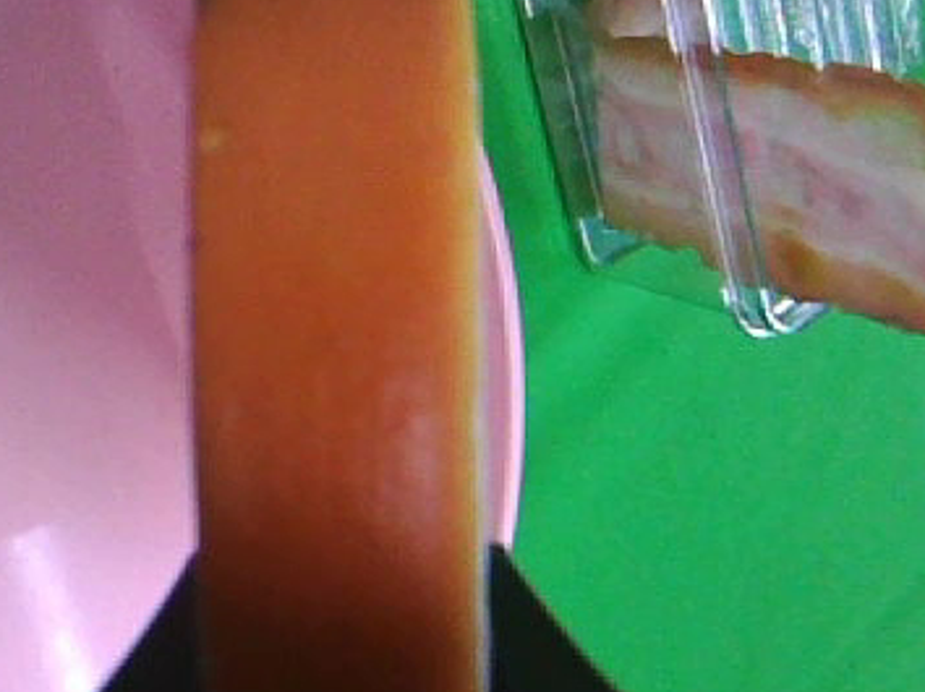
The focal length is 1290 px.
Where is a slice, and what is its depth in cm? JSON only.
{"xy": [333, 53], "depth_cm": 7.6}
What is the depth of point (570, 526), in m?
0.285
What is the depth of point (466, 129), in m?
0.076
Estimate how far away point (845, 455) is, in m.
0.341
